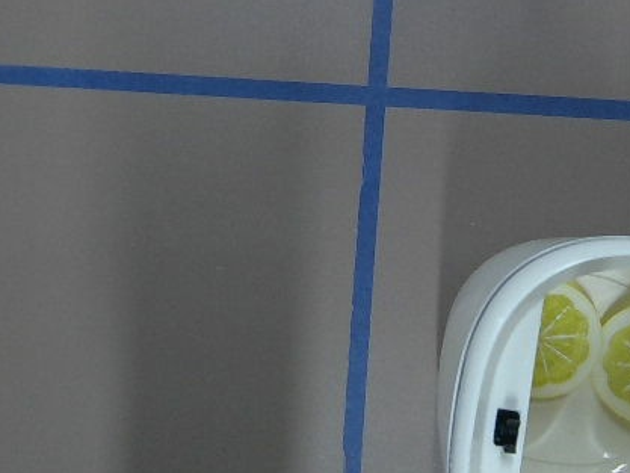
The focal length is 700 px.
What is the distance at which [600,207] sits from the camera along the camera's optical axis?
0.344 metres

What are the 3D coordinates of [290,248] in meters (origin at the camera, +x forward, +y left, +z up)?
(0.361, 0.012, -0.006)

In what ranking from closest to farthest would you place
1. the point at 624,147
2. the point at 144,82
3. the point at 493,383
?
the point at 493,383 < the point at 624,147 < the point at 144,82

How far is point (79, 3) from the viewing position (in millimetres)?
370

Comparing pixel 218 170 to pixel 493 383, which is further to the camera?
pixel 218 170

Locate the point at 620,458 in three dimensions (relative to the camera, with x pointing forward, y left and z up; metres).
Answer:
(0.343, -0.153, -0.112)

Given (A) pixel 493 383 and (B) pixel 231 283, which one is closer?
(A) pixel 493 383

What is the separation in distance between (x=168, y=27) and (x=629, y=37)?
23.7 centimetres

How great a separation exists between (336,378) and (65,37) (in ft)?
0.741

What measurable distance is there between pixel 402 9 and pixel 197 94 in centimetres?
11.5

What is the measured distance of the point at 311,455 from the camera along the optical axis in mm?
364

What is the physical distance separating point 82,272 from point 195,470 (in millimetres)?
118

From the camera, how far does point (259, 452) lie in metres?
0.366

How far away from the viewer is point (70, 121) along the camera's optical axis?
1.219 feet

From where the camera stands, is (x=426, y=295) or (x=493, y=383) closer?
(x=493, y=383)

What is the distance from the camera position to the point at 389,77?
0.354 metres

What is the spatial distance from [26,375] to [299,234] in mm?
160

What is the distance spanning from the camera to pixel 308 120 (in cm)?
35.8

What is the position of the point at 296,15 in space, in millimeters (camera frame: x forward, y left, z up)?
(358, 9, 114)

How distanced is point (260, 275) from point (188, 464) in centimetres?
10.4

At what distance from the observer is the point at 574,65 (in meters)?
0.343

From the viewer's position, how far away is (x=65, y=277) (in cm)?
37.4

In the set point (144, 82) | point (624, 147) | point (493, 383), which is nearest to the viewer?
point (493, 383)
